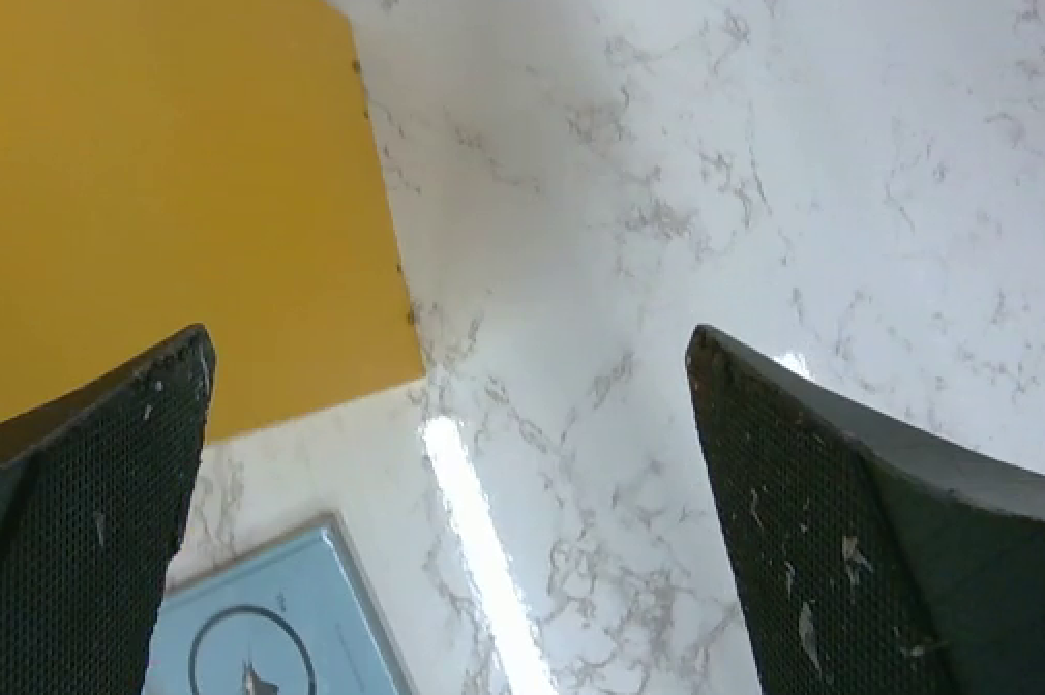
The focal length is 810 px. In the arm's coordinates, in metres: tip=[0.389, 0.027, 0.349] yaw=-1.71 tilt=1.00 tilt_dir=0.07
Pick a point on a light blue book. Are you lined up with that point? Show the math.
Light blue book: pixel (274, 642)
Where the gripper would land if lowered vertically: (626, 322)
Offset right in the image ≈ -0.222 m
Offset up in the image ≈ -0.200 m
Image right, in the arm's axes = (cos(yaw), sin(yaw)) = (cos(-1.71), sin(-1.71)) = (-0.139, -0.990)
Image up, in the arm's axes = (-sin(yaw), cos(yaw)) = (0.990, -0.139)
Move = offset right * image right + offset up * image up = -0.222 * (-0.139, -0.990) + (-0.200) * (0.990, -0.139) = (-0.167, 0.248) m
New position = tip + move = (0.389, 0.027) + (-0.167, 0.248) = (0.222, 0.275) m
Distance to move = sqrt((-0.167)^2 + 0.248^2) = 0.299 m
Lined up (within 0.02 m)? 0.299 >= 0.02, so no
